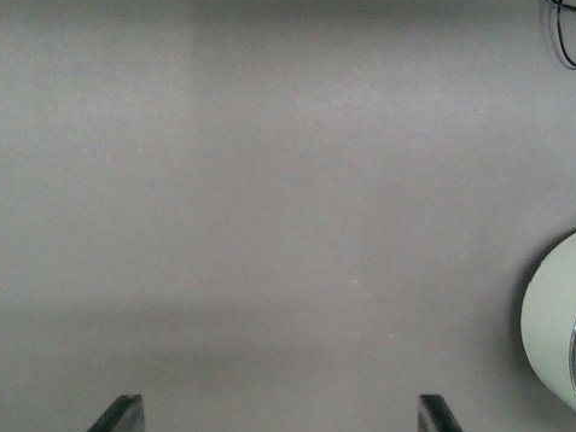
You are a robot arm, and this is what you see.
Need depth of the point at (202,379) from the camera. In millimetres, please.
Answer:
604 mm from the camera.
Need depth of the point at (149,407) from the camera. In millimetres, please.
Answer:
610 mm from the camera.
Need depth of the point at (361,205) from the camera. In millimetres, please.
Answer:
574 mm from the camera.
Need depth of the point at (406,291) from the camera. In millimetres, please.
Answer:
584 mm from the camera.
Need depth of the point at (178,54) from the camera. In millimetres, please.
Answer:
564 mm from the camera.
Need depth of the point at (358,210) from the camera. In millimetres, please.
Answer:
575 mm from the camera.
